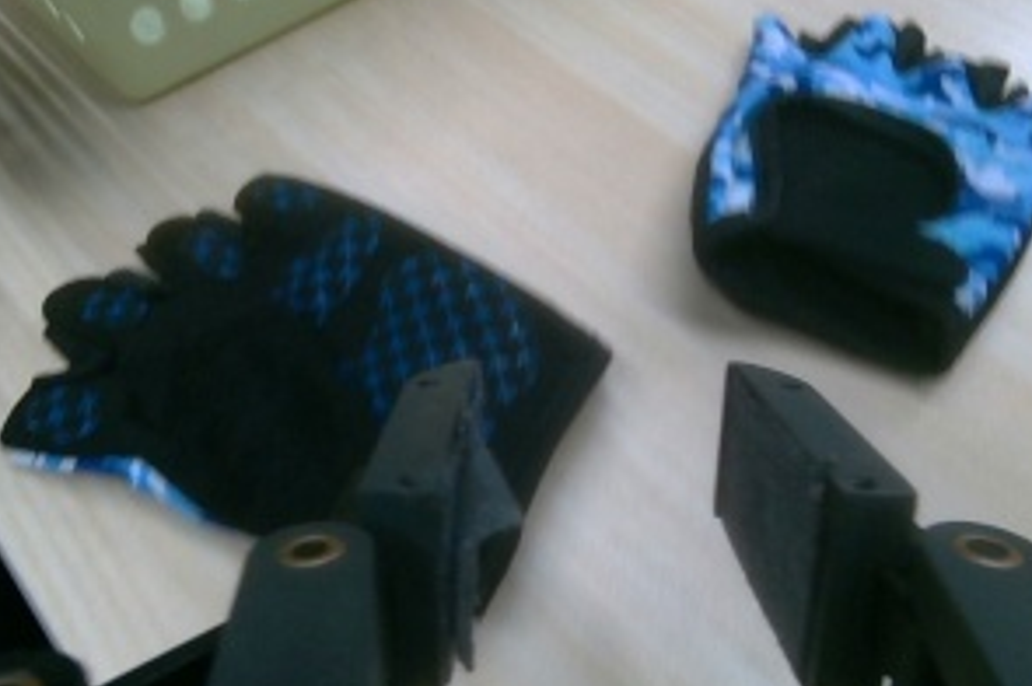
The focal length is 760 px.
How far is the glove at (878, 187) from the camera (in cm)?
18.0
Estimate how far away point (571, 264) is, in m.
0.193
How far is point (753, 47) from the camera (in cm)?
22.5
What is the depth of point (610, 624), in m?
0.147
